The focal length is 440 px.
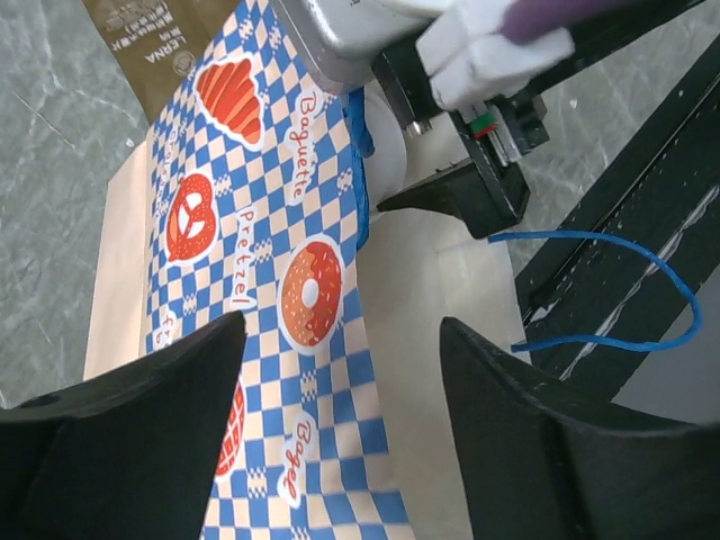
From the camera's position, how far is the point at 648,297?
0.463m

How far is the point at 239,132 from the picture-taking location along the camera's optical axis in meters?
0.243

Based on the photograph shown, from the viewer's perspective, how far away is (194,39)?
1.563 feet

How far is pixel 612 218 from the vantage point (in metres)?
0.474

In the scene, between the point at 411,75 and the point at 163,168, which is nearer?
the point at 411,75

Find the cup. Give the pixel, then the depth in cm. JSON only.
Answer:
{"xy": [388, 158], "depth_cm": 25.6}

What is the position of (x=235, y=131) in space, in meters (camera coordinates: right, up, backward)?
(-0.068, 0.079, -0.244)

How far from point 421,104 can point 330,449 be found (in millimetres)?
128

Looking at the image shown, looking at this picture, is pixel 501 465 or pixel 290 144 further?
pixel 290 144

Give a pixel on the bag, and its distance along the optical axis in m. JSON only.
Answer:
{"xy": [259, 225], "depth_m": 0.227}

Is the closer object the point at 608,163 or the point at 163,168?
the point at 163,168

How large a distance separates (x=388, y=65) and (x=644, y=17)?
0.106m

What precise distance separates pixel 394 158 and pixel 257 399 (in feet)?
0.503

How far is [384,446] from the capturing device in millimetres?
148

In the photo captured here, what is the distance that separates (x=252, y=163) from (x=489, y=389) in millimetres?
185

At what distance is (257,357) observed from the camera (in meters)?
0.205

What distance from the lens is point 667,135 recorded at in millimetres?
477

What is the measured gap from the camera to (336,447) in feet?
0.533

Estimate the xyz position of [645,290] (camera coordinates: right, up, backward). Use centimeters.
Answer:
(30.5, -1.9, -46.4)
